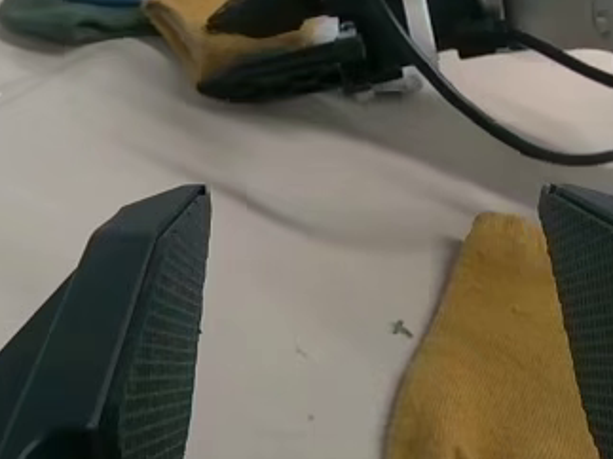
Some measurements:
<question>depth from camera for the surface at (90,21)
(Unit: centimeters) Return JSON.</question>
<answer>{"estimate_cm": 39}</answer>
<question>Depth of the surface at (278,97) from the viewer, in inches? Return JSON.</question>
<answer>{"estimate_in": 15}</answer>
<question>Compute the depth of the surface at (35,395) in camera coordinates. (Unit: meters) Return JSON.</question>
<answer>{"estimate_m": 0.06}</answer>
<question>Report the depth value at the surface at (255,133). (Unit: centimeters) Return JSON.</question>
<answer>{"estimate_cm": 35}</answer>
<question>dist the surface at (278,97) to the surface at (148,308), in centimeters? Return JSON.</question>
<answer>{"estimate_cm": 31}</answer>
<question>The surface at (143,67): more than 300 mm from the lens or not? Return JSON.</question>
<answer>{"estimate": true}</answer>
